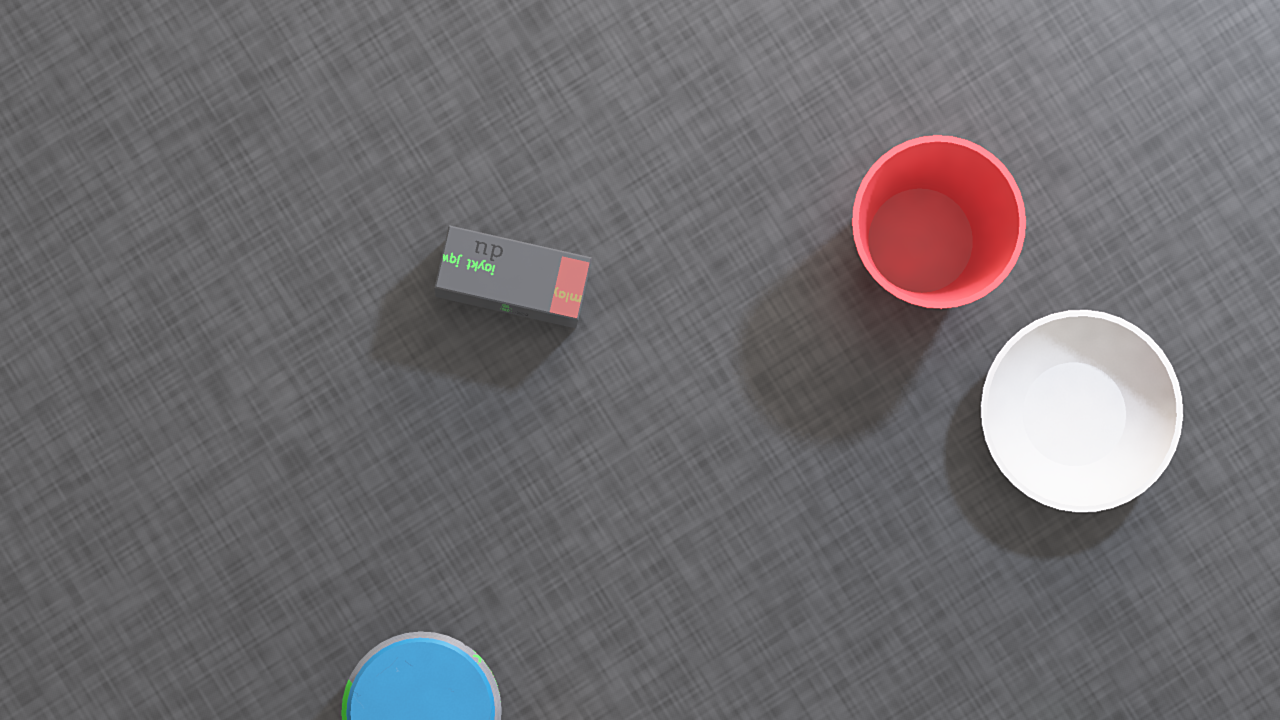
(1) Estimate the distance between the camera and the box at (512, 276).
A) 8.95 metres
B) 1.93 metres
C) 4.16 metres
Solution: B)
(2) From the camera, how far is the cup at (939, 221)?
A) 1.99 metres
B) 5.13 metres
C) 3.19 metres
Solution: A)
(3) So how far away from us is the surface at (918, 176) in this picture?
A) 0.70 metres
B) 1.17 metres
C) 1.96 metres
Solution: C)
